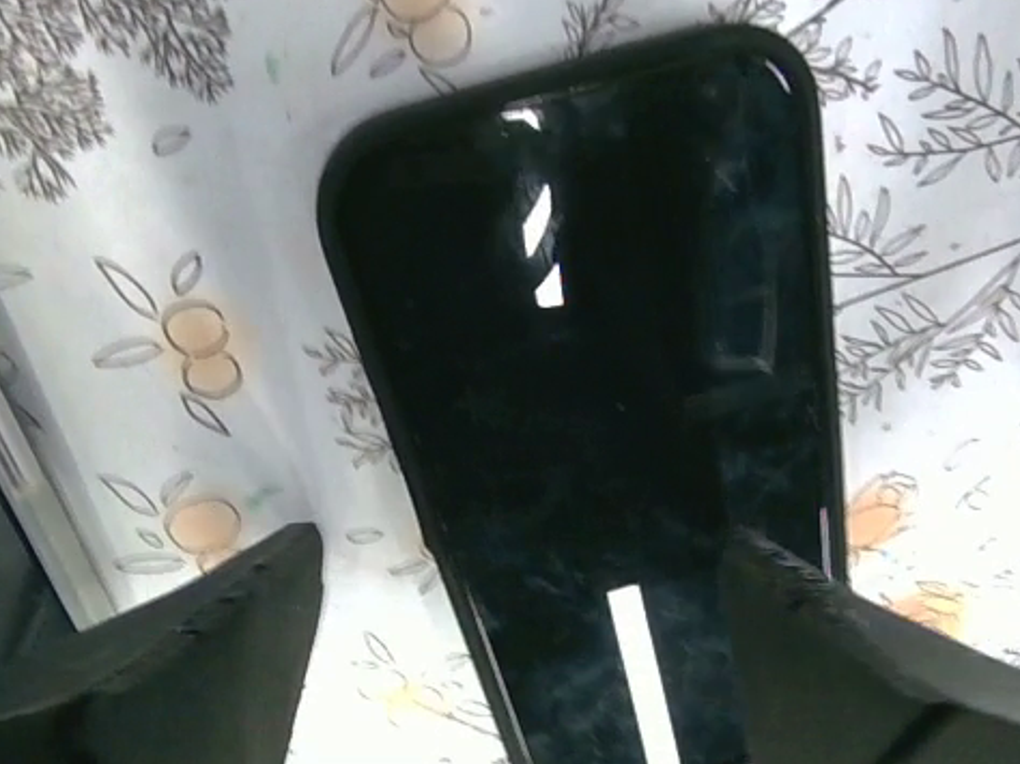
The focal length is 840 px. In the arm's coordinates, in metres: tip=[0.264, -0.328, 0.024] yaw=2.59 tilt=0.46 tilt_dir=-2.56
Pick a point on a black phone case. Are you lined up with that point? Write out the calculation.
Black phone case: at (709, 39)
Where the gripper would land: (514, 536)
Gap right in the image ≈ 0.030 m
Gap up in the image ≈ 0.082 m
Image right, in the arm's axes = (cos(yaw), sin(yaw)) = (cos(2.59), sin(2.59)) = (-0.852, 0.524)
Image up, in the arm's axes = (-sin(yaw), cos(yaw)) = (-0.524, -0.852)
Move = gap right × image right + gap up × image up = 0.030 × (-0.852, 0.524) + 0.082 × (-0.524, -0.852) = (-0.069, -0.054) m
New position = tip + move = (0.264, -0.328) + (-0.069, -0.054) = (0.195, -0.382) m
Distance to move = √((-0.069)² + (-0.054)²) = 0.088 m
Lined up (within 0.02 m)? 0.088 ≥ 0.02, so no
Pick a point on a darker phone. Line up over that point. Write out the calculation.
Darker phone: at (575, 250)
Where the gripper would land: (514, 536)
Gap right in the image ≈ 0.009 m
Gap up in the image ≈ 0.052 m
Image right, in the arm's axes = (cos(yaw), sin(yaw)) = (cos(2.59), sin(2.59)) = (-0.852, 0.524)
Image up, in the arm's axes = (-sin(yaw), cos(yaw)) = (-0.524, -0.852)
Move = gap right × image right + gap up × image up = 0.009 × (-0.852, 0.524) + 0.052 × (-0.524, -0.852) = (-0.035, -0.040) m
New position = tip + move = (0.264, -0.328) + (-0.035, -0.040) = (0.229, -0.368) m
Distance to move = √((-0.035)² + (-0.040)²) = 0.053 m
Lined up before the move (within 0.02 m)? 0.053 ≥ 0.02, so no
